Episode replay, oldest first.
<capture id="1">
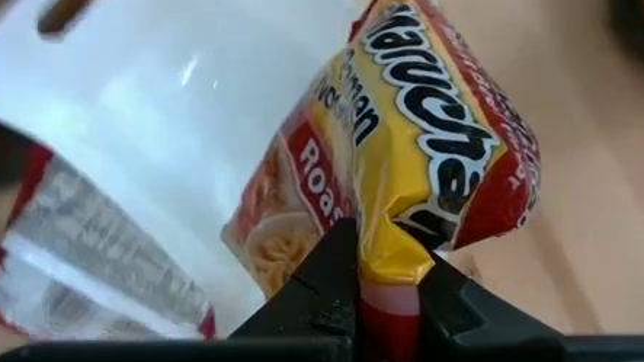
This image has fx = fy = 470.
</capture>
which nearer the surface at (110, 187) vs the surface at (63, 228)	the surface at (110, 187)
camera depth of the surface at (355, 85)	106 millimeters
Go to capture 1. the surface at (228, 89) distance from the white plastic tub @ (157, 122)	44 millimeters
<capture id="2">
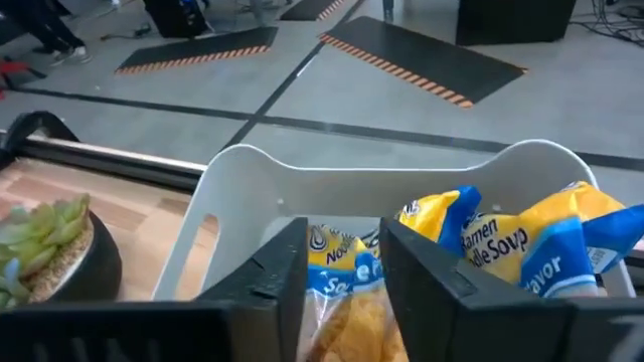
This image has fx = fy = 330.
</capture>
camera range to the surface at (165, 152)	1857 millimeters
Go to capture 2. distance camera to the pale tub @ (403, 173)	198 millimeters
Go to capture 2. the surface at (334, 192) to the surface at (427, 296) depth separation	151 millimeters
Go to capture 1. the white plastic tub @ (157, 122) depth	253 millimeters
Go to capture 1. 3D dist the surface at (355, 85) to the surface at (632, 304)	212 millimeters
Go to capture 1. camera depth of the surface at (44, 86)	226 millimeters
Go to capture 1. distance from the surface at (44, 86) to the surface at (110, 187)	61 millimeters
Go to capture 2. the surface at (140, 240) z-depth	300 millimeters
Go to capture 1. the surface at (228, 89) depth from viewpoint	271 millimeters
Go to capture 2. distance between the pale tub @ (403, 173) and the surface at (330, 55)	2274 millimeters
